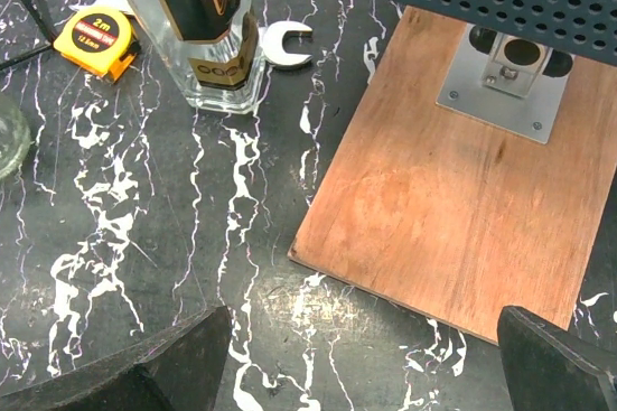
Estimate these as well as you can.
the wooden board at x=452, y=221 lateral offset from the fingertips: 0.071 metres to the right.
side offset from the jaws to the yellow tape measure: 0.224 metres to the left.
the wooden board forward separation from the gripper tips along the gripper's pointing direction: 0.186 metres.
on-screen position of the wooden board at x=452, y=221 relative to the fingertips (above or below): Above.
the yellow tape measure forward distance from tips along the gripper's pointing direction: 0.320 metres.
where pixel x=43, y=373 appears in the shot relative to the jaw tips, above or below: Below.
